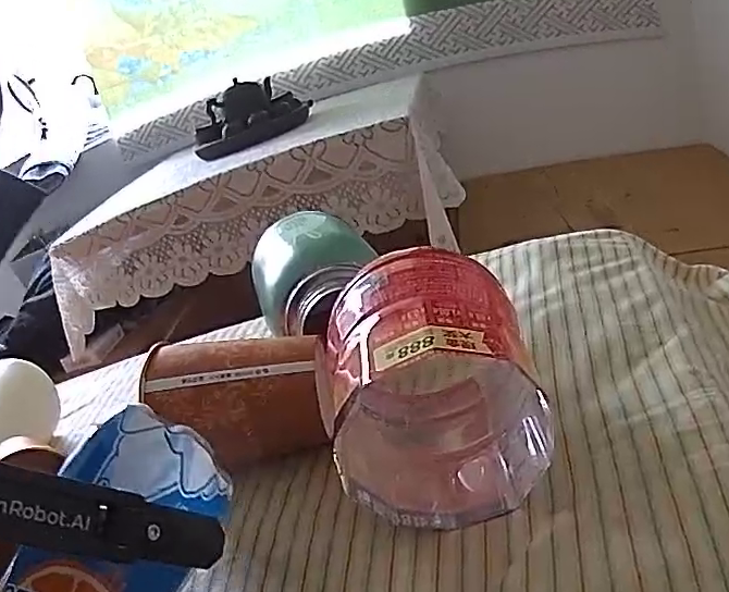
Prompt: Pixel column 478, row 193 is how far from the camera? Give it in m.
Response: Approx. 1.66 meters

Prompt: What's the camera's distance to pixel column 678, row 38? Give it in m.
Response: Approx. 1.54 meters

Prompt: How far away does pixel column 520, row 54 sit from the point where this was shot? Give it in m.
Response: Approx. 1.63 meters

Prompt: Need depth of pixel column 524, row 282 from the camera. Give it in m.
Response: Approx. 0.40 meters

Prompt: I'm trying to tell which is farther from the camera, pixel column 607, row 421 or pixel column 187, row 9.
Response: Pixel column 187, row 9

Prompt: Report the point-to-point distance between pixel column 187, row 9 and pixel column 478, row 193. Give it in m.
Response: Approx. 0.92 meters

